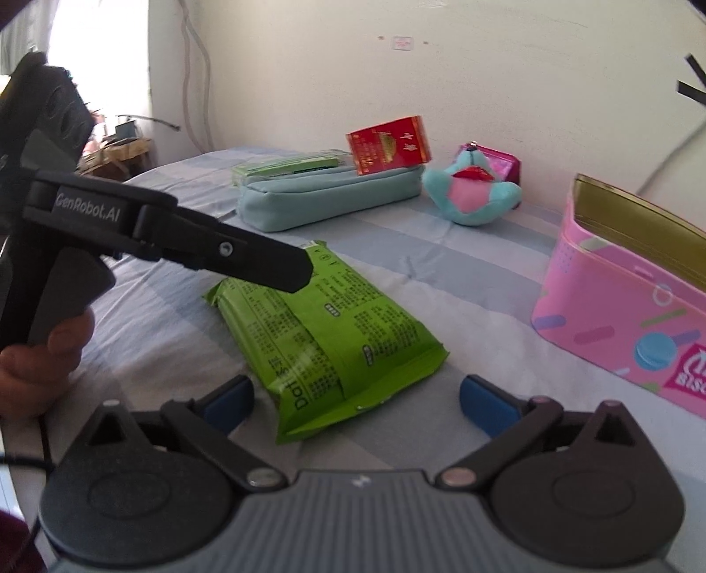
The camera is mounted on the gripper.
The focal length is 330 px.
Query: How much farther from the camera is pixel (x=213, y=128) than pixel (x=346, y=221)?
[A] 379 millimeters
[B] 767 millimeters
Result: A
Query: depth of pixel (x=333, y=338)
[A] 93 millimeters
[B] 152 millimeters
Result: B
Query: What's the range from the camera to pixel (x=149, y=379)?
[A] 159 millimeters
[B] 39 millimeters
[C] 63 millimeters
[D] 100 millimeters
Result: A
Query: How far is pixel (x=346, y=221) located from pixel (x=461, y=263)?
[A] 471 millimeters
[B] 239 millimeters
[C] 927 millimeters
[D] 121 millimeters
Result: D
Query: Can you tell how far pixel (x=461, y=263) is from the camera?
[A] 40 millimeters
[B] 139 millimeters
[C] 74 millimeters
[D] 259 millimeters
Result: D
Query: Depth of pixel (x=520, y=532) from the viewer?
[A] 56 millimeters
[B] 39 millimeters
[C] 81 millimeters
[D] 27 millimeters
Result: B
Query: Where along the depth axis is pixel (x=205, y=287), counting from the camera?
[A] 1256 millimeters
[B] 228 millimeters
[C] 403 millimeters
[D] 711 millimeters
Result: B
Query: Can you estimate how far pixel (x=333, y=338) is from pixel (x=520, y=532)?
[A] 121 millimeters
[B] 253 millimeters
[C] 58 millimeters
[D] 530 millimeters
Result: A
